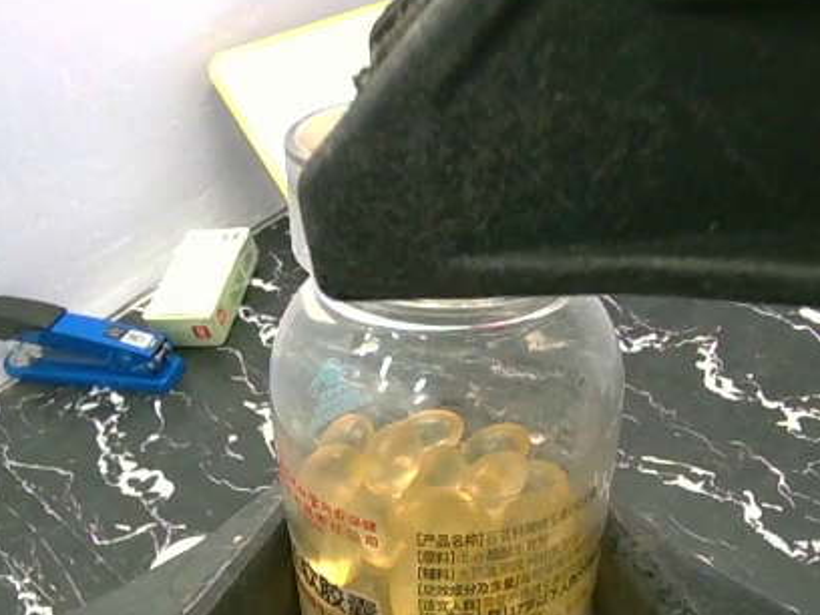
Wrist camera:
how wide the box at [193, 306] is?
Roughly 7 cm
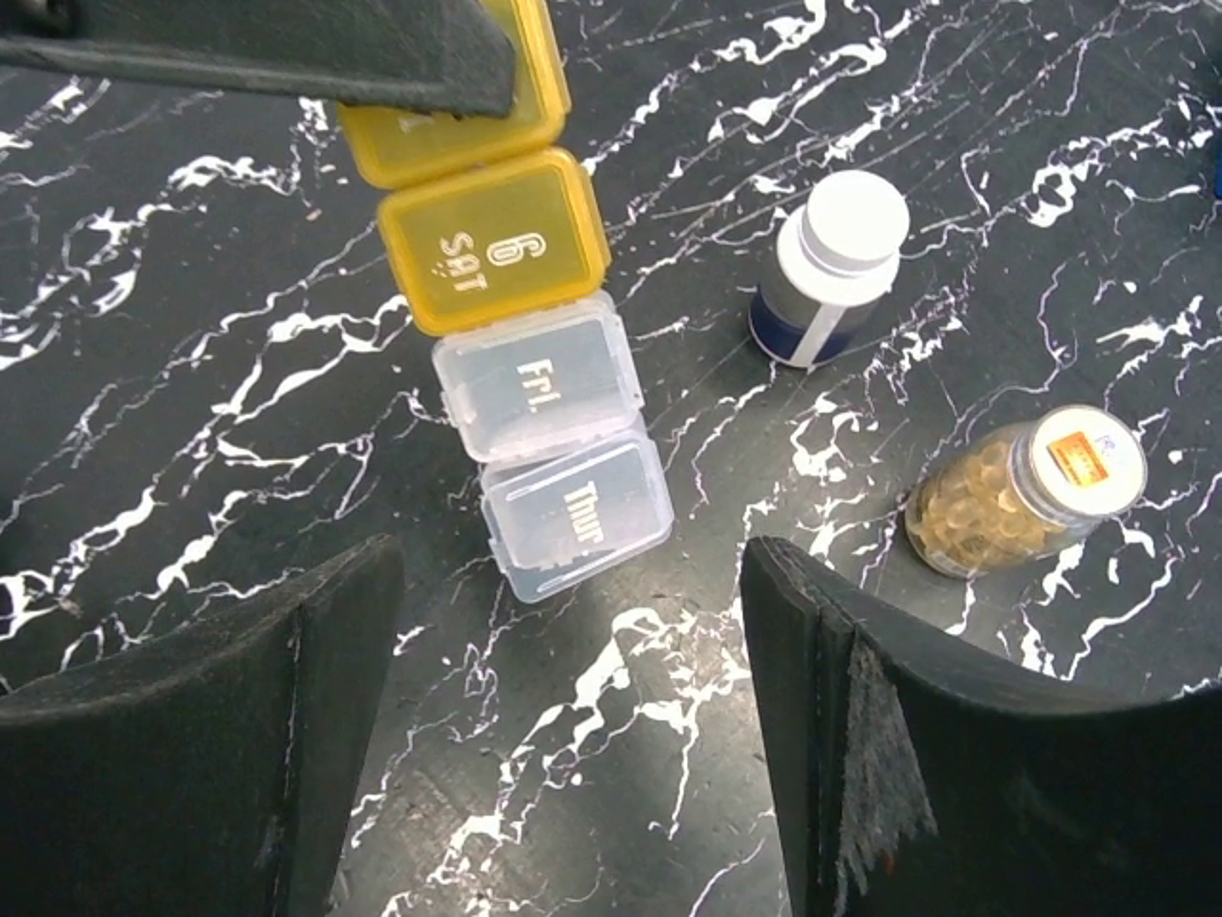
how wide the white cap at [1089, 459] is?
Roughly 4 cm
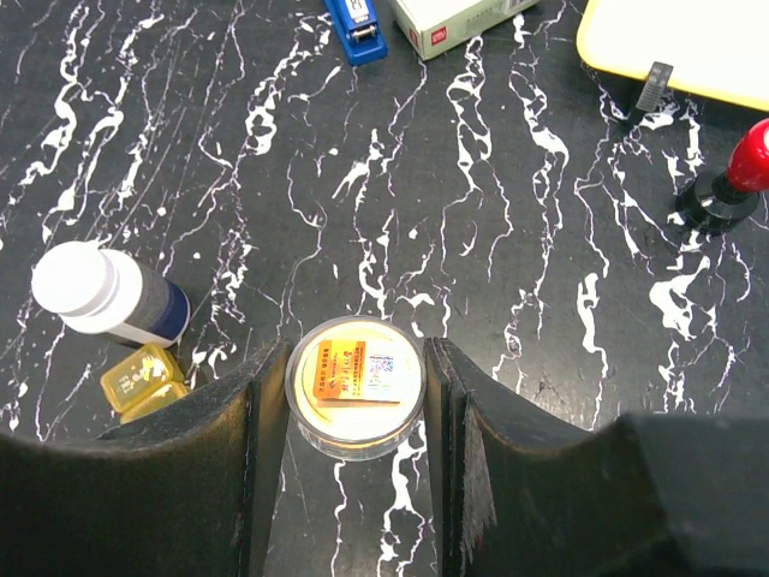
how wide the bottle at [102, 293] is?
Roughly 5 cm
